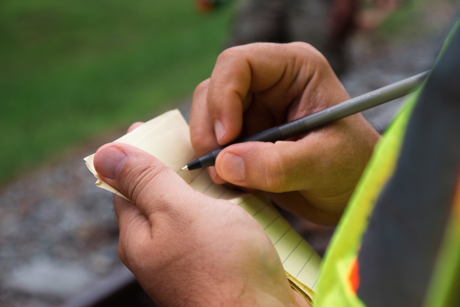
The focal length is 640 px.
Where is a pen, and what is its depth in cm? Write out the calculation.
Pixel: (321, 118)
Endpoints: (183, 168), (428, 72)
Span in pixels = sqrt((428 - 183)^2 + (168 - 72)^2) = 263 px
Actual span: about 13.2 cm
Distance from the camera = focal length * actual span / span in pixels = 640 * 13.2 / 263 = 32.1 cm
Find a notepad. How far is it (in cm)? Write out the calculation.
Pixel: (257, 205)
Endpoints: (138, 128), (318, 271)
Span in pixels = sqrt((318 - 138)^2 + (271 - 128)^2) = 230 px
Actual span: about 11.6 cm
Distance from the camera = focal length * actual span / span in pixels = 640 * 11.6 / 230 = 32.3 cm
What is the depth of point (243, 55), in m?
0.336
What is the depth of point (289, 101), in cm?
36.2
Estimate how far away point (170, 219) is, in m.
0.272
